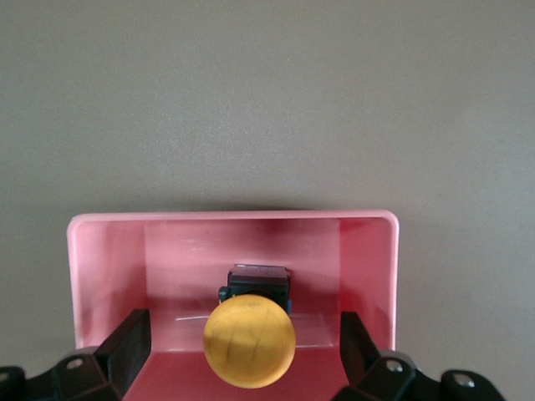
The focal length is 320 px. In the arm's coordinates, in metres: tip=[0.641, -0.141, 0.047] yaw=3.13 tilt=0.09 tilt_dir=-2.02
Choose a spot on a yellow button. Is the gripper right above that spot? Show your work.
Yellow button: at (249, 334)
Spot straight below the gripper: (248, 319)
Offset right in the picture ≈ 0.002 m
Offset up in the picture ≈ 0.007 m (as if seen from straight overhead; perspective puts the point's pixel below the landing spot)
Picture right, in the arm's axes = (cos(yaw), sin(yaw)) = (cos(3.13), sin(3.13)) = (-1.000, 0.012)
Picture up, in the arm's axes = (-sin(yaw), cos(yaw)) = (-0.012, -1.000)
Move = offset right × picture right + offset up × picture up = 0.002 × (-1.000, 0.012) + 0.007 × (-0.012, -1.000) = (-0.002, -0.007) m
Goal = tip + move = (0.641, -0.141) + (-0.002, -0.007) = (0.639, -0.148) m
Length of the move = √((-0.002)² + (-0.007)²) = 0.007 m
Lined up (within 0.02 m)? 0.007 < 0.02, so yes
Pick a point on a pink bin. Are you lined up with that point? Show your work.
Pink bin: at (160, 262)
Spot straight below the gripper: (248, 319)
Offset right in the picture ≈ -0.057 m
Offset up in the picture ≈ 0.019 m
Picture right, in the arm's axes = (cos(yaw), sin(yaw)) = (cos(3.13), sin(3.13)) = (-1.000, 0.012)
Picture up, in the arm's axes = (-sin(yaw), cos(yaw)) = (-0.012, -1.000)
Move = offset right × picture right + offset up × picture up = -0.057 × (-1.000, 0.012) + 0.019 × (-0.012, -1.000) = (0.057, -0.020) m
Goal = tip + move = (0.641, -0.141) + (0.057, -0.020) = (0.698, -0.161) m
Length of the move = √(0.057² + (-0.020)²) = 0.060 m
Lined up (within 0.02 m)? 0.060 ≥ 0.02, so no
